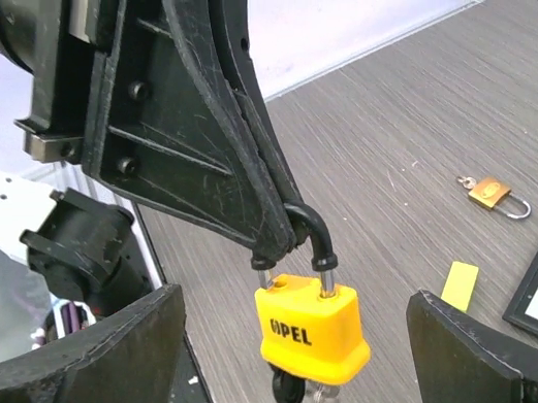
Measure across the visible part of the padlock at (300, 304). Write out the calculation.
Real size: about 4.3 cm
Endpoints: (258, 314), (355, 291)
Size in pixels = sqrt((355 - 258)^2 + (314 - 291)^2) = 100 px
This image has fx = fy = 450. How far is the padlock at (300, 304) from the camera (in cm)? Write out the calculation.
Distance = focal length * real size / size in pixels = 450 * 4.3 / 100 = 19.4 cm
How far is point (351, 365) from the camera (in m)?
0.182
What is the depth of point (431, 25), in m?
0.731
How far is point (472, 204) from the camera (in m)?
0.505
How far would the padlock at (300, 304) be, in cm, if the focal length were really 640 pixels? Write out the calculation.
Distance = focal length * real size / size in pixels = 640 * 4.3 / 100 = 27.5 cm
